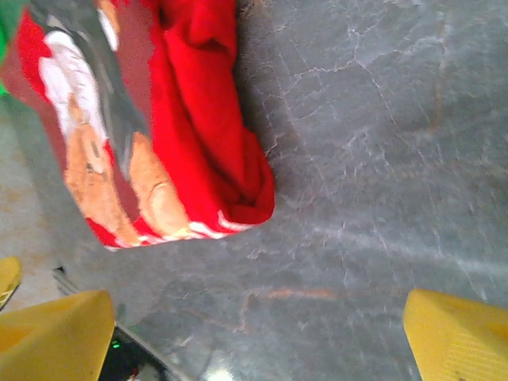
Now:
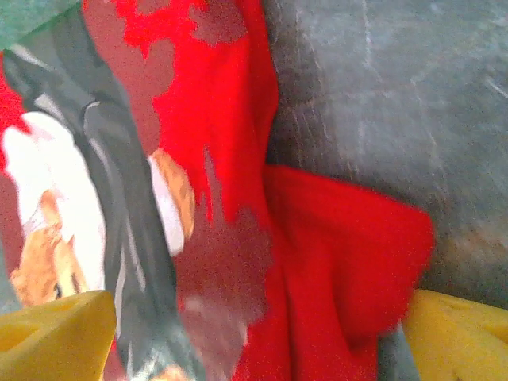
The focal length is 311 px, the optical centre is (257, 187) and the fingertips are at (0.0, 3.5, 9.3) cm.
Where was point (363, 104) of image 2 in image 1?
out of view
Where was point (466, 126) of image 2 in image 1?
out of view
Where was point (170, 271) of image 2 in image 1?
[116, 64]
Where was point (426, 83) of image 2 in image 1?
out of view
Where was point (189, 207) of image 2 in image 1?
[114, 14]
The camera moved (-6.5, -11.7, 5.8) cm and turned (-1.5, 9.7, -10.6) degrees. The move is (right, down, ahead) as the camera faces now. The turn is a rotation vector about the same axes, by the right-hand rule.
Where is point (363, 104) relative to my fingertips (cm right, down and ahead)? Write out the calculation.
In image 1: out of view, so can't triangulate
Depth ≈ 9.4 cm
Right of the camera = (x − centre x) × depth / focal length = (363 − 257) × 9.4 / 311 = 3.2 cm
Down from the camera = (y − centre y) × depth / focal length = (104 − 187) × 9.4 / 311 = -2.5 cm
From the fingertips = (right, down, depth) − fingertips = (3.2, -2.5, 9.4) − (0.0, 3.5, 9.3) = (3.2, -6.0, 0.1) cm
Between the fingers? no
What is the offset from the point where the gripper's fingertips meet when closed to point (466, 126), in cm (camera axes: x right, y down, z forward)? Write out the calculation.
In image 1: out of view, so can't triangulate
Depth ≈ 8.1 cm
Right of the camera = (x − centre x) × depth / focal length = (466 − 257) × 8.1 / 311 = 5.4 cm
Down from the camera = (y − centre y) × depth / focal length = (126 − 187) × 8.1 / 311 = -1.6 cm
From the fingertips = (right, down, depth) − fingertips = (5.4, -1.6, 8.1) − (0.0, 3.5, 9.3) = (5.4, -5.1, -1.2) cm
Between the fingers? no
